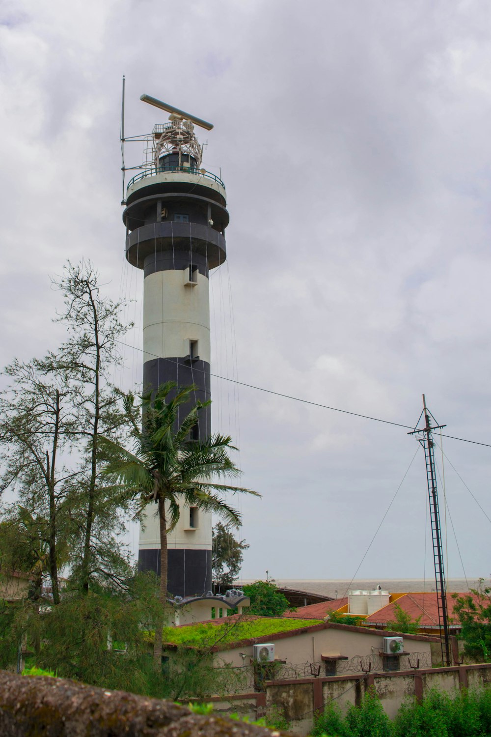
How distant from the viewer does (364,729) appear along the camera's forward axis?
74.8ft

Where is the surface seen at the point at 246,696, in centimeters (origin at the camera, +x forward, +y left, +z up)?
(2105, -2, -1036)

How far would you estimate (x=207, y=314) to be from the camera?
4619cm

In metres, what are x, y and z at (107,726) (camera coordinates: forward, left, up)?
(5.66, 1.17, -3.04)

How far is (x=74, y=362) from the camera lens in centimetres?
2120

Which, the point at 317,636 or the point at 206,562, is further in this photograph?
the point at 206,562

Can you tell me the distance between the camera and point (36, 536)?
19.0 meters

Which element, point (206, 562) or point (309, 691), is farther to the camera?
point (206, 562)

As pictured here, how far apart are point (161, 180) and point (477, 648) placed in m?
35.5

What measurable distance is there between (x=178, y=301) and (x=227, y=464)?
20630 mm

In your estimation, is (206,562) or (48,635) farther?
(206,562)

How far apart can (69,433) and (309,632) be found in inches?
507

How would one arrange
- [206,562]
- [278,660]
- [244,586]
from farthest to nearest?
[244,586]
[206,562]
[278,660]

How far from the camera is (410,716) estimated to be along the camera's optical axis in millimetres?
24219

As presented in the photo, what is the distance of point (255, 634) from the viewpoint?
26.8 m

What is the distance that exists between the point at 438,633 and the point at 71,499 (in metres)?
26.9

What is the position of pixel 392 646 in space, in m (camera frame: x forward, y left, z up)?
(27.64, -6.09, -11.55)

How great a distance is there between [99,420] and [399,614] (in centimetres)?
2420

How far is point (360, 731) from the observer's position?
22.8 m

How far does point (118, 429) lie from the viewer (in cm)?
2136

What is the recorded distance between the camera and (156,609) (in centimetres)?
1981

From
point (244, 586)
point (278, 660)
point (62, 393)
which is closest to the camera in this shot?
point (62, 393)

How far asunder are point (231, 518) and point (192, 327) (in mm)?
20716
